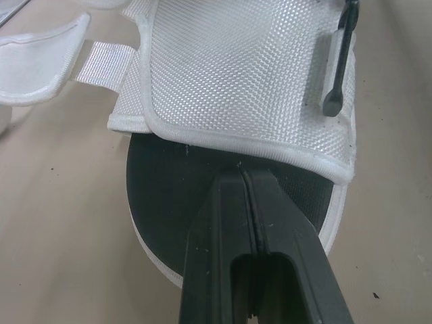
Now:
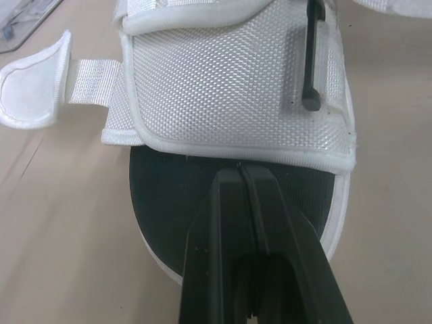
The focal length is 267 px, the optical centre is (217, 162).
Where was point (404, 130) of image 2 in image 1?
hidden
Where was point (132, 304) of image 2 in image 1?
out of view
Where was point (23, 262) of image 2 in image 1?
out of view
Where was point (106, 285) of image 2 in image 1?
out of view
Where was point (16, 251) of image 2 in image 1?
out of view
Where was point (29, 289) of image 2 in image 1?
out of view
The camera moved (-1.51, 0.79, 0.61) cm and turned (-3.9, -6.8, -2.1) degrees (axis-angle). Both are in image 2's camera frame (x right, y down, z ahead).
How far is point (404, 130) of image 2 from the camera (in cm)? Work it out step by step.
Match in image 1: hidden, so can't triangulate
Estimated depth ≈ 9.7 cm
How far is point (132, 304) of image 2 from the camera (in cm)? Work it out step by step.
Match in image 1: out of view, so can't triangulate
Estimated depth ≈ 10.3 cm
